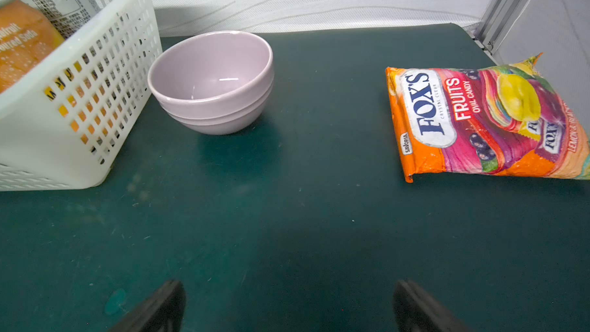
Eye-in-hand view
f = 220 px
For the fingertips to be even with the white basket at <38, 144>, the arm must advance 9 cm.
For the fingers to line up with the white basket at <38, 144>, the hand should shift 19 cm to the left.
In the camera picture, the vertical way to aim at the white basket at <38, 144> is up.
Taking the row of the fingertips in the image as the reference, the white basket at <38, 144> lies above it.
